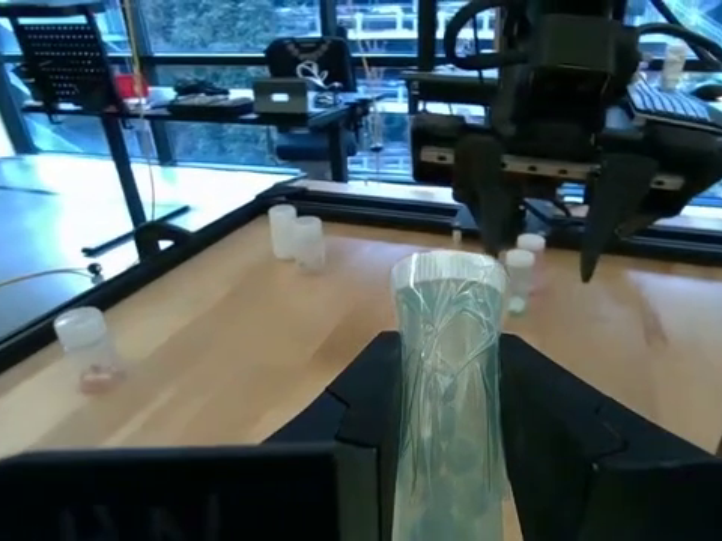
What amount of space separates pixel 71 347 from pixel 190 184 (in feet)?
12.371

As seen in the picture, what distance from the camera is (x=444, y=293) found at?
0.104 m

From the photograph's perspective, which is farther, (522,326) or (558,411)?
(522,326)

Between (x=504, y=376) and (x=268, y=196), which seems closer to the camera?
(x=504, y=376)

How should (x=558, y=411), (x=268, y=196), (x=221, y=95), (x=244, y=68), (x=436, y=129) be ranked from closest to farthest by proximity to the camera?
(x=558, y=411) < (x=436, y=129) < (x=268, y=196) < (x=221, y=95) < (x=244, y=68)

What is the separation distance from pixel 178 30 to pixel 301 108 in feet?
6.473

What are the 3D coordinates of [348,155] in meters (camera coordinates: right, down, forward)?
(-0.059, -0.603, 2.585)

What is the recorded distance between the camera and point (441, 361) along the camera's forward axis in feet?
0.327

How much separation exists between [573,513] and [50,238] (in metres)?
3.605

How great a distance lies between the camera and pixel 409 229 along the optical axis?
27.18 inches

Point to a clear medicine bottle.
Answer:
[448,361]

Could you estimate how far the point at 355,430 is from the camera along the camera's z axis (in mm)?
64

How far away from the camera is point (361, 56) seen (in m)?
3.103

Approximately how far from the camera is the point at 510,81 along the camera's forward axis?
0.305 meters

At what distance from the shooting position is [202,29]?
3.379 metres

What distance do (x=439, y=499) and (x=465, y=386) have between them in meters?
0.022

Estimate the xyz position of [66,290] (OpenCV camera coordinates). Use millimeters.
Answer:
(-1424, 101, 2523)

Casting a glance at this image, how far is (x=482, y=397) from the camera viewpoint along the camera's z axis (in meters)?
0.096
